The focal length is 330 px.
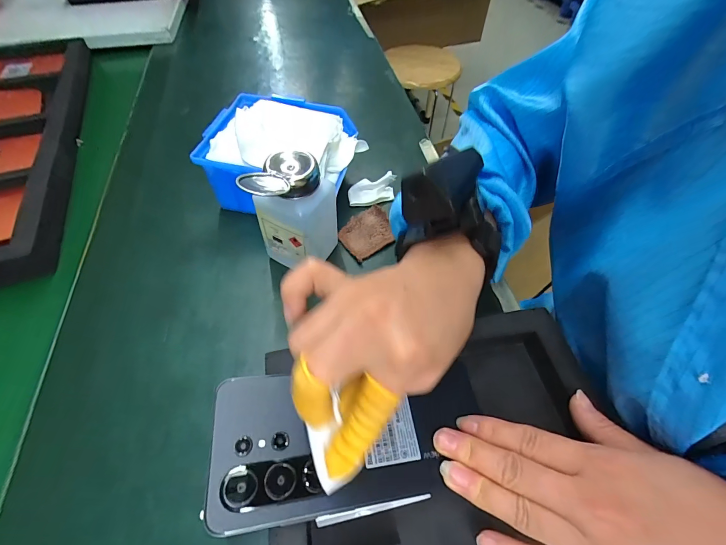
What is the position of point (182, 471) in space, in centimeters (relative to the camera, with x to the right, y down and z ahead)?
(-11.5, 12.7, 21.1)

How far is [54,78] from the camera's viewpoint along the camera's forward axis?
0.483 meters

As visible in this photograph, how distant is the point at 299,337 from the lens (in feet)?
0.549

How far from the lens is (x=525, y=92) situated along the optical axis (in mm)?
252

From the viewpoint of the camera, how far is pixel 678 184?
0.588ft

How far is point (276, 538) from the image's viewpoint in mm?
172

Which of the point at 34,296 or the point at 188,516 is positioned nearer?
the point at 188,516

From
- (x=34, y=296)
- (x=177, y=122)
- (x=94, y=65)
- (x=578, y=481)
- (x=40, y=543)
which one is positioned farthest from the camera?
(x=94, y=65)

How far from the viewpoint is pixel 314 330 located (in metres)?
0.167

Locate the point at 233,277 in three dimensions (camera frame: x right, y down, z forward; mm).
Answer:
(-119, 5, 304)

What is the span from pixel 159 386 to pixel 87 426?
0.045m

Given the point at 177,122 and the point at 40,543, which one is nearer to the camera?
the point at 40,543

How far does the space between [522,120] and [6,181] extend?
519 mm

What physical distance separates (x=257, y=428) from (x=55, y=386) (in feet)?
0.540

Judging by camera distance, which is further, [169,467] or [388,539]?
[169,467]

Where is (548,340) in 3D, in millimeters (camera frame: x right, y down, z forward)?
(140, 51, 246)

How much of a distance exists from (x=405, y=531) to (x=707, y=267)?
21.0cm

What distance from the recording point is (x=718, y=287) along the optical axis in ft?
0.490

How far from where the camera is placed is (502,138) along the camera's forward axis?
0.264m

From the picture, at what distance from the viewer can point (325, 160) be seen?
32.0cm

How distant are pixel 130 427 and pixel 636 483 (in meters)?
0.292

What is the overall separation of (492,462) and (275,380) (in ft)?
0.449

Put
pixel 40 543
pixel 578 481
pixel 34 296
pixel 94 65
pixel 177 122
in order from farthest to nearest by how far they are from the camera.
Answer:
1. pixel 94 65
2. pixel 177 122
3. pixel 34 296
4. pixel 40 543
5. pixel 578 481
